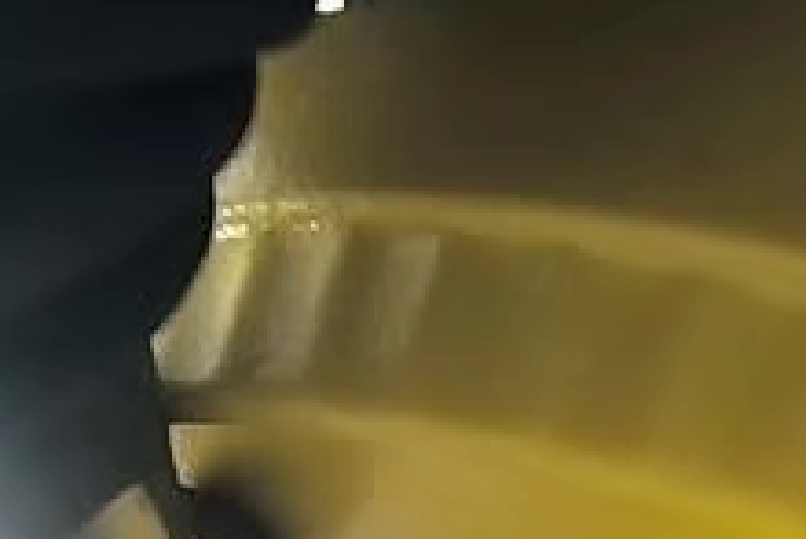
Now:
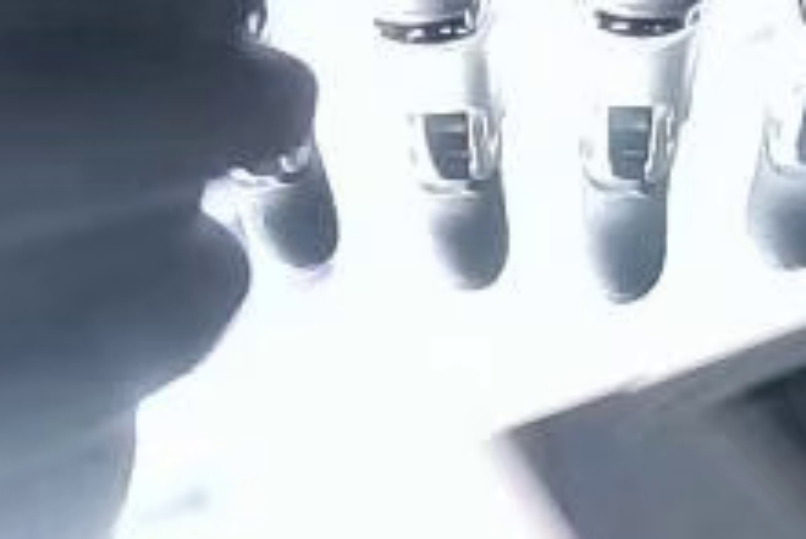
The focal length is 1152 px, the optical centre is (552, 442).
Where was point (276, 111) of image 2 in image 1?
on the gripper
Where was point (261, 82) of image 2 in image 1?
on the gripper
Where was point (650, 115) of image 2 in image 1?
moved
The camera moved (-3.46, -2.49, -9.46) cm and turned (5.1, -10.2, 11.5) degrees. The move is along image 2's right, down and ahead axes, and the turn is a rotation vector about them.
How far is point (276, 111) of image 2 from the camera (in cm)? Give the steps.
Match in image 1: it moves with the camera, so can't triangulate
Depth ≈ 7.4 cm
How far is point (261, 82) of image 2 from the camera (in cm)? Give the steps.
Match in image 1: it moves with the camera, so can't triangulate
Depth ≈ 7.1 cm
